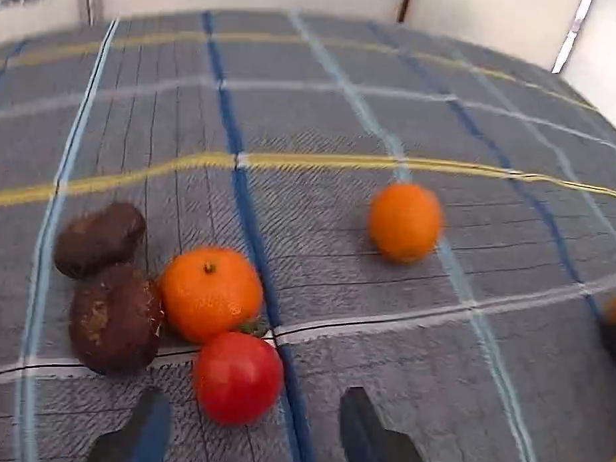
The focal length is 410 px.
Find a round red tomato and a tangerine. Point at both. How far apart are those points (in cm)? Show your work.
Round red tomato: at (235, 369), depth ≈ 12.9 cm
Tangerine: at (210, 288), depth ≈ 14.5 cm
Offset in the image plane ≈ 2.8 cm
Depth offset = 14.5 - 12.9 = 1.6 cm
Total distance = √(offset in the image plane² + depth offset²) = √(2.8² + 1.6²) = 3.2 cm
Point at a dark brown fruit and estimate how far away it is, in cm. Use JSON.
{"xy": [106, 237], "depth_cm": 15.3}
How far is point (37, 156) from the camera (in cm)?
22.2
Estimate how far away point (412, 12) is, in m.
0.54
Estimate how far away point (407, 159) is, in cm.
25.1
